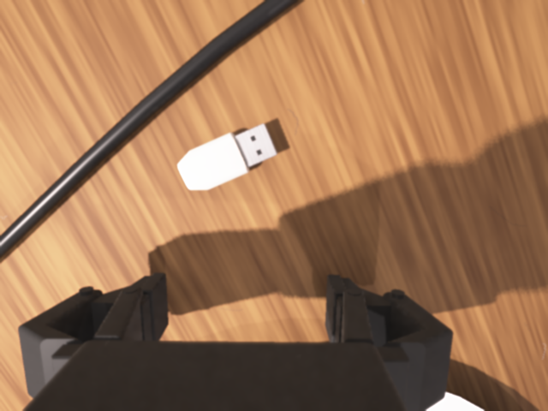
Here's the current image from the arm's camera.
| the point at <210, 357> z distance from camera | 75 mm |
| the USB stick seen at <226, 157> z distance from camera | 120 mm |
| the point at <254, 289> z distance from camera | 140 mm |
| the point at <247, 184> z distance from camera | 130 mm |
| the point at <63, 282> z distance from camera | 142 mm |
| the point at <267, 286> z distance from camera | 139 mm |
